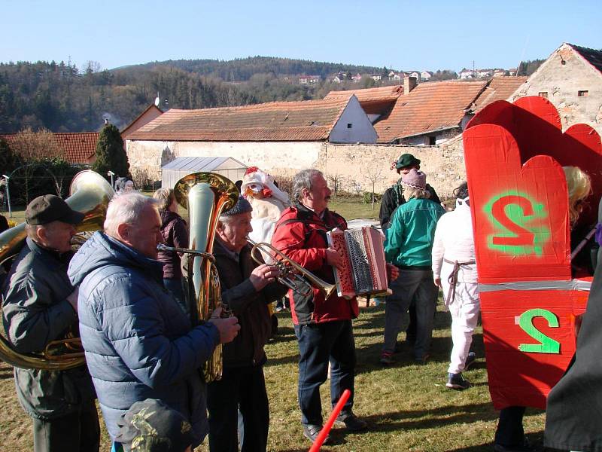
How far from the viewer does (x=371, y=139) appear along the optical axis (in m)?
32.3

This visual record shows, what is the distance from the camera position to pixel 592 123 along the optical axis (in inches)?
780

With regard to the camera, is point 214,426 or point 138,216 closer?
point 138,216

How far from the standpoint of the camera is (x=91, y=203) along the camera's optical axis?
3.79m

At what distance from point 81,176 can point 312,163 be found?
24.8m

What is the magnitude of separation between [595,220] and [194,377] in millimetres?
2783

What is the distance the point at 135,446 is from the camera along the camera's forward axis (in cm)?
186

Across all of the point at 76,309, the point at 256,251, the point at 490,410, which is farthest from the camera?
the point at 490,410

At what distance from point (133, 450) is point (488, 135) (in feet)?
8.07

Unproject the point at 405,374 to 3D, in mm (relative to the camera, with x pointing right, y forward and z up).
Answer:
(1027, 5480, -1457)

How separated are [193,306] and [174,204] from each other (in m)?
2.89

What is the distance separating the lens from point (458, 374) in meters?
5.04

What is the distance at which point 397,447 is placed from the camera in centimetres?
407

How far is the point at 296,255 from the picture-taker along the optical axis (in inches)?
152

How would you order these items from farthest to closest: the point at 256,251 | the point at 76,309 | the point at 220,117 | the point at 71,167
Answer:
the point at 220,117, the point at 71,167, the point at 256,251, the point at 76,309

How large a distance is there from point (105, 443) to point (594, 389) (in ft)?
12.7

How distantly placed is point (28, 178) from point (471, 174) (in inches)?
1058

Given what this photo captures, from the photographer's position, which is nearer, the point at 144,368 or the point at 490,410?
the point at 144,368

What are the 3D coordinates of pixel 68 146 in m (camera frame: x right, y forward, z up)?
(-17.86, 42.78, 6.11)

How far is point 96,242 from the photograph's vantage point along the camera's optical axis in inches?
97.6

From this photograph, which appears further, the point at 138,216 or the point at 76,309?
the point at 76,309

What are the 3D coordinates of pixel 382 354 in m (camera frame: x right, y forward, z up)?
(0.85, 5.81, -1.34)

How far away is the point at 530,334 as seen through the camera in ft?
10.9
